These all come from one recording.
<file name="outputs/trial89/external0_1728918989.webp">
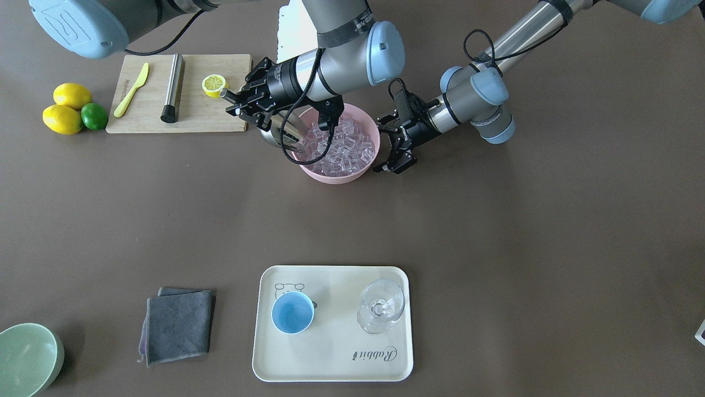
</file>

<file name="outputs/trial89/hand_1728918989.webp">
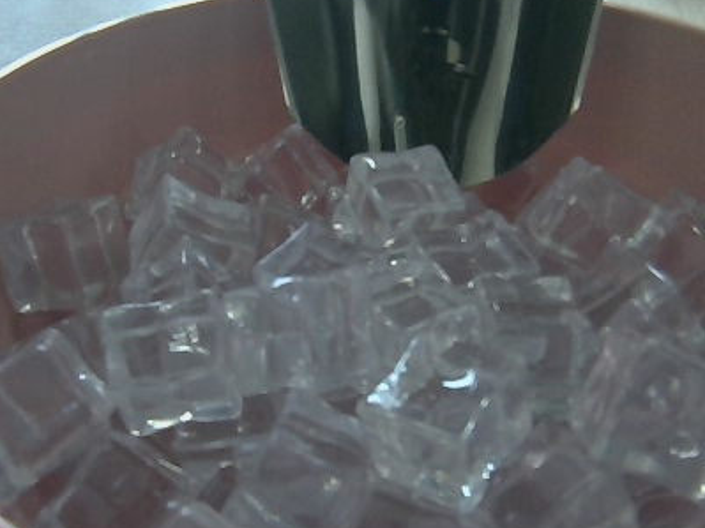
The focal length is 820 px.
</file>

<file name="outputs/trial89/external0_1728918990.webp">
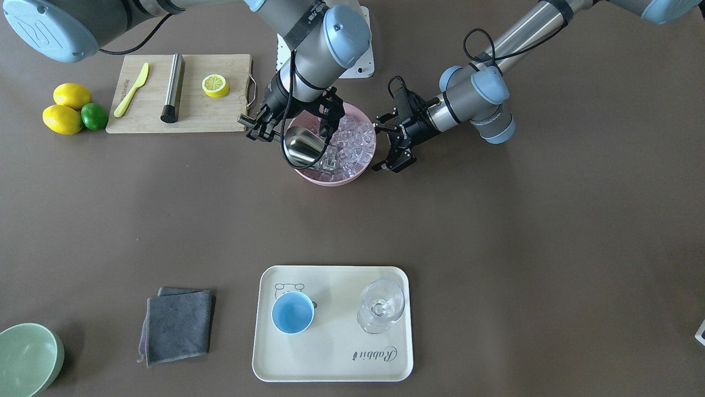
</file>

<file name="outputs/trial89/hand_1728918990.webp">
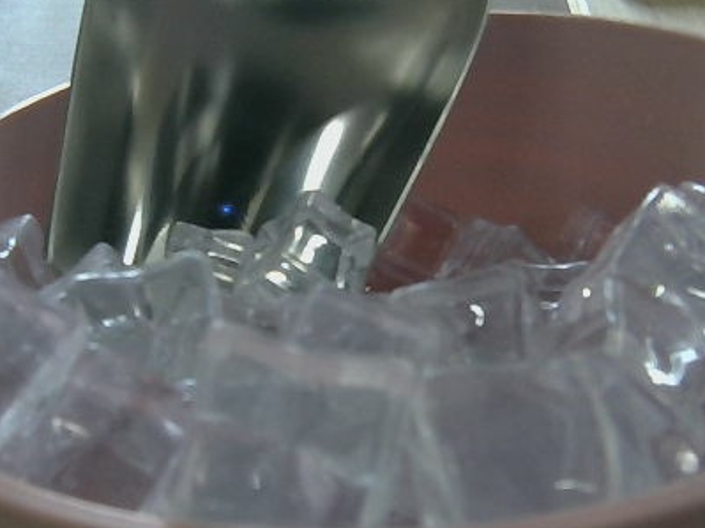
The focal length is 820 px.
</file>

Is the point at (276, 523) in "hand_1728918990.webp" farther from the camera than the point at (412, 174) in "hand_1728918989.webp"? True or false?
false
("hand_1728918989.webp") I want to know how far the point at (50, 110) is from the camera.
19.4 cm
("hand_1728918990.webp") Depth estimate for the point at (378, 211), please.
20.4 cm
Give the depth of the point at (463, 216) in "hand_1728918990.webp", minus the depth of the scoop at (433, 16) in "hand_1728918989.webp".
5.7 cm
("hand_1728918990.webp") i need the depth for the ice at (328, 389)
13.5 cm
